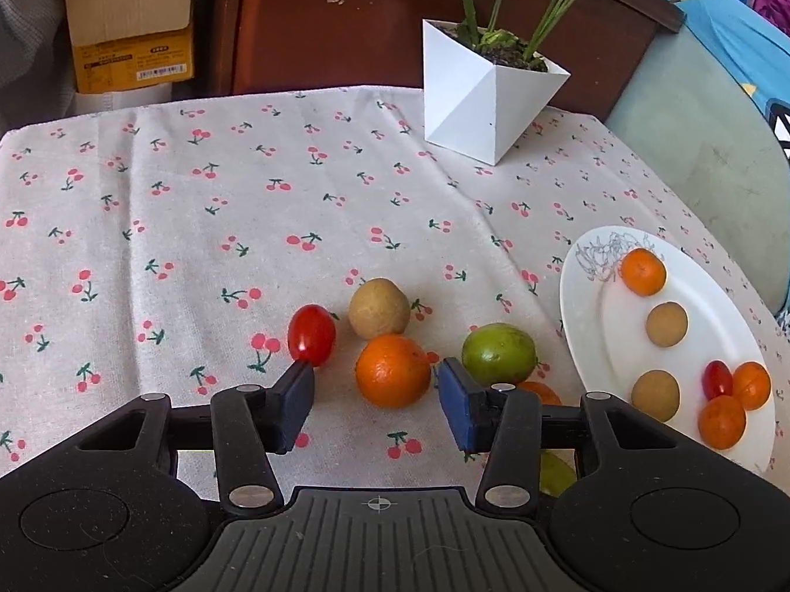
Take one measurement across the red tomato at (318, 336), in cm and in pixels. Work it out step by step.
Physical size ≈ 2.0 cm
Endpoints: (288, 326), (335, 342)
Apparent size = sqrt((335 - 288)^2 + (342 - 326)^2) = 50 px
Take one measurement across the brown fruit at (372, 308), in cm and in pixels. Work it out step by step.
Physical size ≈ 2.6 cm
Endpoints: (347, 313), (409, 302)
Apparent size = sqrt((409 - 347)^2 + (313 - 302)^2) = 63 px
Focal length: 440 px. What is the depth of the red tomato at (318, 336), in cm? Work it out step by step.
Depth = focal length * physical size / apparent size = 440 * 2.0 / 50 = 17.6 cm
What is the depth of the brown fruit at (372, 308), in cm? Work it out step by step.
Depth = focal length * physical size / apparent size = 440 * 2.6 / 63 = 18.2 cm
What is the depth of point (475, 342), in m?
0.182
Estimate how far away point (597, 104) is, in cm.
45.6
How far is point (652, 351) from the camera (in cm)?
22.7
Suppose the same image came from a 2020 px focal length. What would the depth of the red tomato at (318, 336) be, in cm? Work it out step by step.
Depth = focal length * physical size / apparent size = 2020 * 2.0 / 50 = 80.8 cm
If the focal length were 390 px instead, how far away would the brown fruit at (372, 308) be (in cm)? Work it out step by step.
Depth = focal length * physical size / apparent size = 390 * 2.6 / 63 = 16.1 cm
